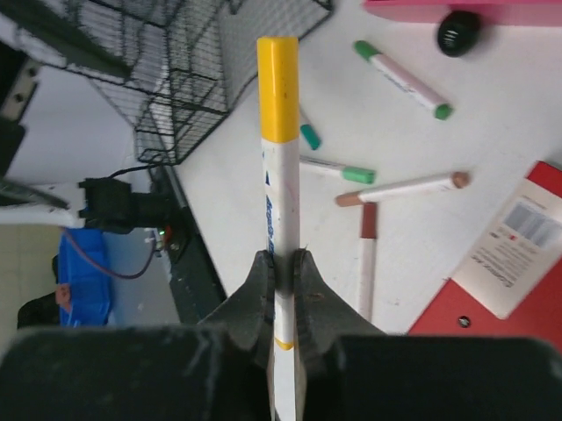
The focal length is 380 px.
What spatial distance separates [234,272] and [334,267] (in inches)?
7.37

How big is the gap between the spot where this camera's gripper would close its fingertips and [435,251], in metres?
0.181

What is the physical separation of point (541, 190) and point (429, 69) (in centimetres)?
13.5

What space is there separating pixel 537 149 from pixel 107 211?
1.851ft

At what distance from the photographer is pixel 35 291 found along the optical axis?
2.611m

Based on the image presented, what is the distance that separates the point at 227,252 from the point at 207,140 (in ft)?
0.596

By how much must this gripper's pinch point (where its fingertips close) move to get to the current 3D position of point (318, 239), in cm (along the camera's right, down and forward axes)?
(3.6, 1.0, 24.0)

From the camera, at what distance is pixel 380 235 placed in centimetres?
32.8

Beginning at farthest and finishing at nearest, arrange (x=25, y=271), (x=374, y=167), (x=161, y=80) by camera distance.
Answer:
(x=25, y=271) → (x=161, y=80) → (x=374, y=167)

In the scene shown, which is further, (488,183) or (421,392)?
(488,183)

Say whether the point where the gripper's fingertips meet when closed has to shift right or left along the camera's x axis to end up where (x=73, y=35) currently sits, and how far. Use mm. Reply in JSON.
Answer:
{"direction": "left", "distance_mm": 124}

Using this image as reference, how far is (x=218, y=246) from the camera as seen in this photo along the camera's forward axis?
21.61 inches

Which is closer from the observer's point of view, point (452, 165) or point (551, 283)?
point (551, 283)

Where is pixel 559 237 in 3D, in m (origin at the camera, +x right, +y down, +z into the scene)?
(0.158, 0.015, 0.209)

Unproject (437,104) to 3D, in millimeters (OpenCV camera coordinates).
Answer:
(118, -80, 283)

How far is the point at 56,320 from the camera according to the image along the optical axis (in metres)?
2.401

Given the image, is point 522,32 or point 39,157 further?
point 39,157

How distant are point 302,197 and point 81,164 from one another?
0.705 m

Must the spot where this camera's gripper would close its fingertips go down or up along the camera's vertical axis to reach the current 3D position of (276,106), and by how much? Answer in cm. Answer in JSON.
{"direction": "up", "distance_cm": 5.1}

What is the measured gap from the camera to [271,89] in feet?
0.383

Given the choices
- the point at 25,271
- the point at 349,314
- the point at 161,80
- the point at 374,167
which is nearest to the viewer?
the point at 349,314

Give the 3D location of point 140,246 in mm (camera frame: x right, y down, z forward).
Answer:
(-295, 77, 805)

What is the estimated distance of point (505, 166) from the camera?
0.251 m

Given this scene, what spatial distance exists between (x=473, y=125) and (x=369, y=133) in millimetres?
96

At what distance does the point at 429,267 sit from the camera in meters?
0.290

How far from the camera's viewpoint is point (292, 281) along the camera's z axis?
0.107m

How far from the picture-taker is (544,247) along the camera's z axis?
0.702 ft
